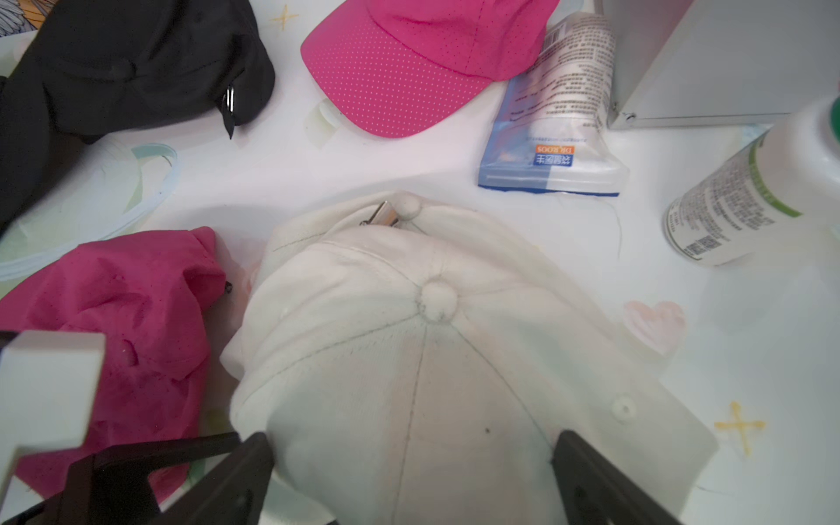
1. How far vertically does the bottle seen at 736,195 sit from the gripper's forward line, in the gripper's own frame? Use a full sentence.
To bring the jaws onto the bottle seen at 736,195 vertically in the wrist view, the gripper should travel 5.5 cm up.
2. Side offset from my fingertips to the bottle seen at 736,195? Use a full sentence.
Measured sideways from the fingers, the position of the bottle seen at 736,195 is 16.1 cm to the right.
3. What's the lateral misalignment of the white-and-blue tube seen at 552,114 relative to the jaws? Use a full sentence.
The side-to-side move that centers the gripper on the white-and-blue tube seen at 552,114 is 9.4 cm to the right.
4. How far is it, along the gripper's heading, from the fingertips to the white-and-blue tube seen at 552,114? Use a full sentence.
The along-axis distance from the fingertips to the white-and-blue tube seen at 552,114 works out to 16.2 cm.
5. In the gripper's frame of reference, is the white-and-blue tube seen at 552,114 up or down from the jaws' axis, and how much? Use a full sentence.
In the wrist camera image, the vertical offset of the white-and-blue tube seen at 552,114 from the gripper's pointing line is 8.9 cm up.
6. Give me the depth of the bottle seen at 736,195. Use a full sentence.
The bottle seen at 736,195 is at a depth of 14.7 cm.
